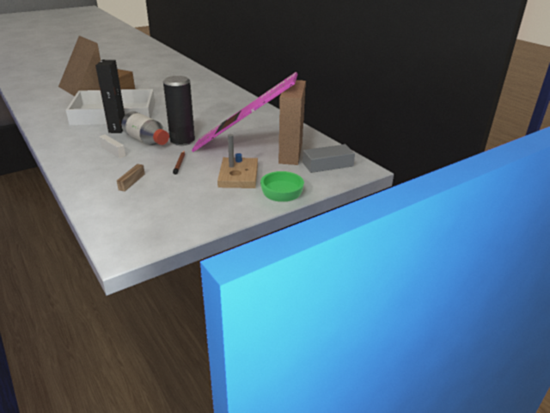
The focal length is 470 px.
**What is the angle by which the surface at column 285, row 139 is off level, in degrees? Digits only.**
90

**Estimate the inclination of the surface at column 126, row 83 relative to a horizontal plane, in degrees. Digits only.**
90

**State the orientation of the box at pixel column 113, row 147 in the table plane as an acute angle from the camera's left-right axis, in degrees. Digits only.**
44

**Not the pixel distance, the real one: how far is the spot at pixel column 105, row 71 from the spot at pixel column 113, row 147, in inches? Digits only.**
6

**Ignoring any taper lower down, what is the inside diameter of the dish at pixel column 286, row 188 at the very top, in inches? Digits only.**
3

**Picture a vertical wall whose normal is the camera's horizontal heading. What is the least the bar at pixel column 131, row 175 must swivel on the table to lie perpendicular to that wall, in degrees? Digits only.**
18

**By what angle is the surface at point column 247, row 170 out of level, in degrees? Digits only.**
0

